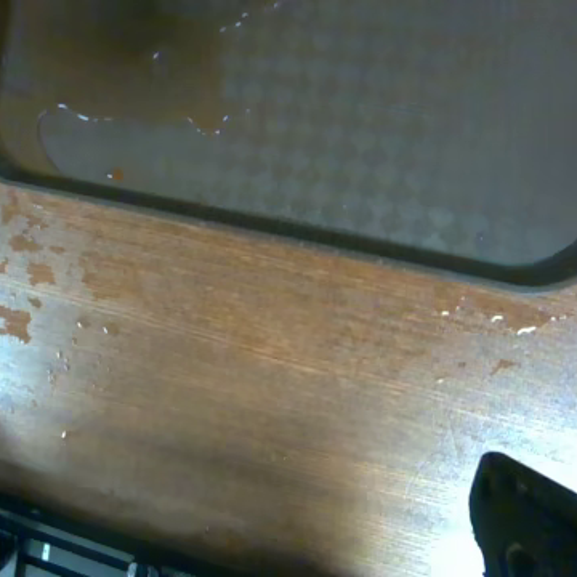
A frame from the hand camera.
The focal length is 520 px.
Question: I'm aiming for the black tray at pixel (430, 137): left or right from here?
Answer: Right, no doubt.

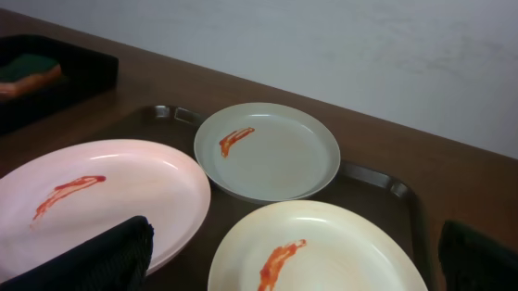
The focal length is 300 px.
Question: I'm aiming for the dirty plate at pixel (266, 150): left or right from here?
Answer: Left, no doubt.

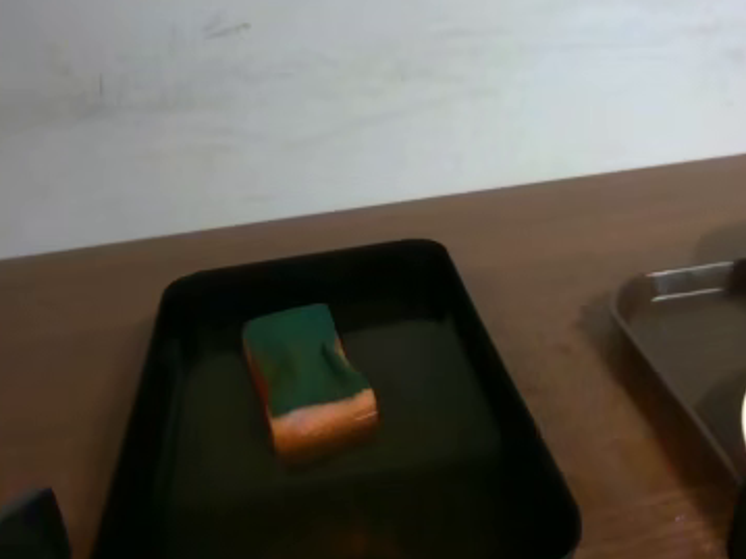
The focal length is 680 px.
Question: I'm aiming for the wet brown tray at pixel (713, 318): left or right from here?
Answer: Right, no doubt.

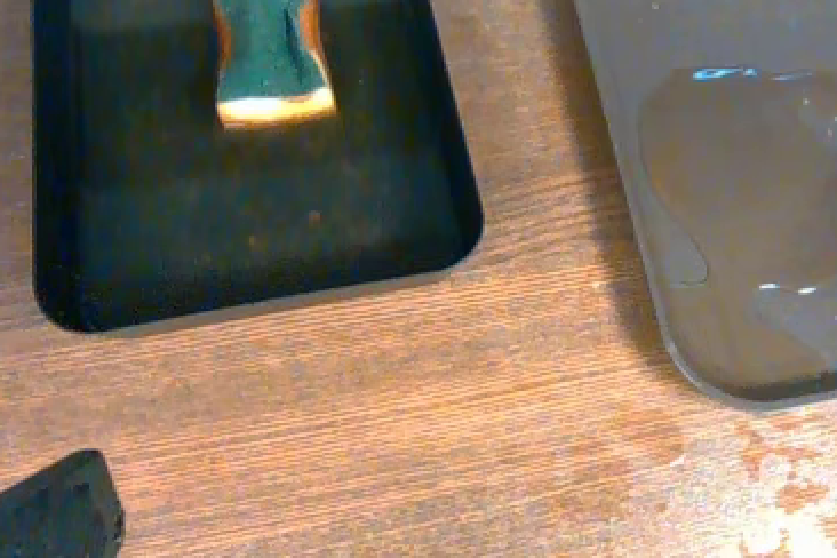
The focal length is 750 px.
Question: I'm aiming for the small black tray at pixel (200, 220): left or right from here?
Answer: Left, no doubt.

